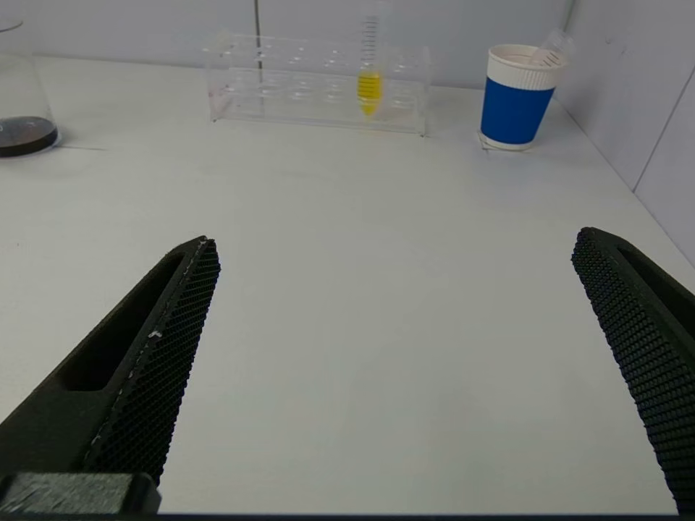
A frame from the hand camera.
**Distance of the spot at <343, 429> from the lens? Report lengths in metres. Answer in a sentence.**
The depth is 0.234 m.

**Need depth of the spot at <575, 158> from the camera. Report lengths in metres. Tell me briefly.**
Somewhere near 0.494 m.

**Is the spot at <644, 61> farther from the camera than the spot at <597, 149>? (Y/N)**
N.

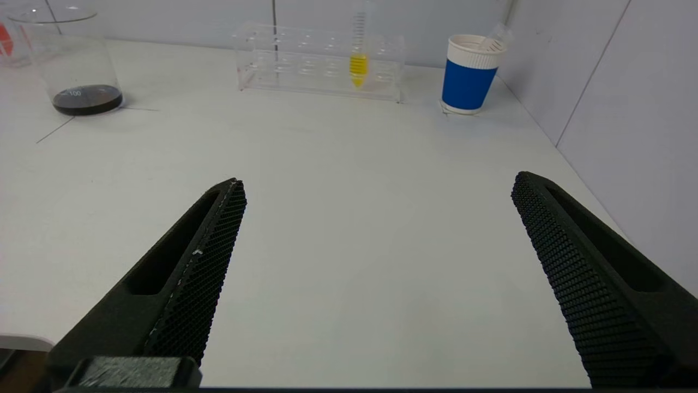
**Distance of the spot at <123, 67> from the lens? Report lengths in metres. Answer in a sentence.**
The depth is 0.548 m.

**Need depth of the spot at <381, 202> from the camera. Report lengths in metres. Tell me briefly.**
Somewhere near 0.337 m.

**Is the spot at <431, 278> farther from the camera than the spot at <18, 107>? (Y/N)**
N.

